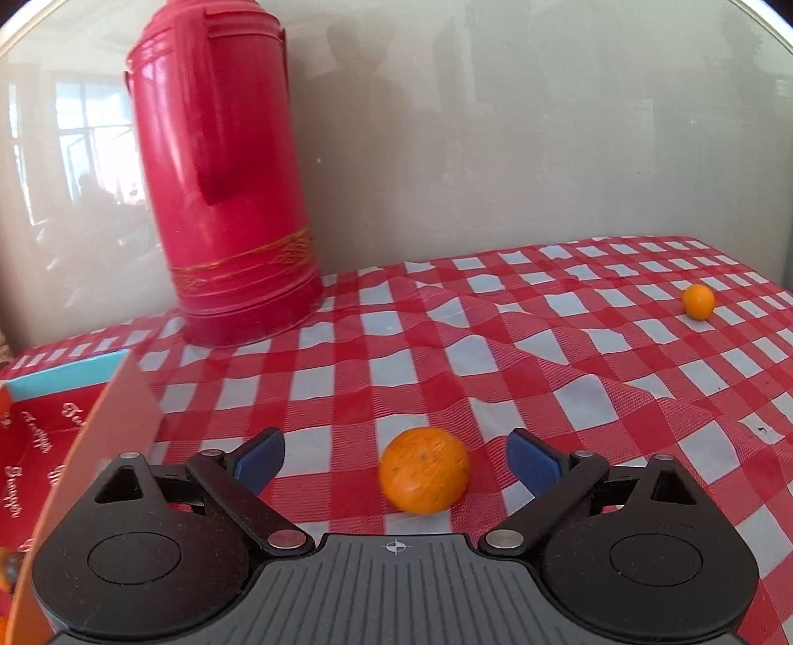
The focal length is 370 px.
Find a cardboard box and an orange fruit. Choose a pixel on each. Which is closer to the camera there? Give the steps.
Cardboard box: pixel (111, 402), depth ≈ 16.1 cm
Orange fruit: pixel (425, 467), depth ≈ 14.0 cm
Compare the depths: 14.0 < 16.1
Answer: orange fruit
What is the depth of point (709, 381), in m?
0.19
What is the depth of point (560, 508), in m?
0.07
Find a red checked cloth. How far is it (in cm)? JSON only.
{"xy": [574, 343], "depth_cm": 24.1}
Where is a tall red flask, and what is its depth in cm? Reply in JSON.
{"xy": [207, 63], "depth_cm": 17.5}
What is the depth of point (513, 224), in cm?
43.3
